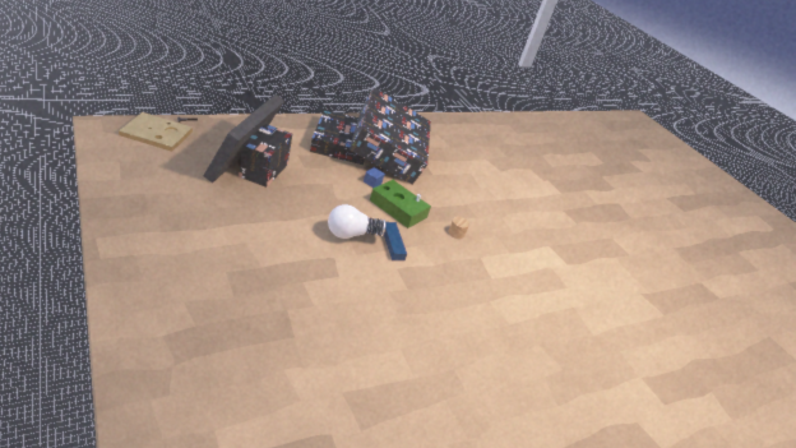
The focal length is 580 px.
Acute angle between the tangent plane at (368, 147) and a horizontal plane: 90 degrees
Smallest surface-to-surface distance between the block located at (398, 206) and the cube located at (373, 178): 0.017 m
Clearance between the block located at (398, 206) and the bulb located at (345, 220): 0.049 m
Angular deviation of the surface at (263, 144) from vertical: 89 degrees
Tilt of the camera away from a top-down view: 53 degrees
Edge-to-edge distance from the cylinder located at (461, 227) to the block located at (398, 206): 0.039 m
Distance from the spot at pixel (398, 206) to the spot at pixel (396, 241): 0.073 m
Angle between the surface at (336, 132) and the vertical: 90 degrees
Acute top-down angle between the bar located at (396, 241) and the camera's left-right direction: 76 degrees
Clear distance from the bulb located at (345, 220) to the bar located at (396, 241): 0.007 m
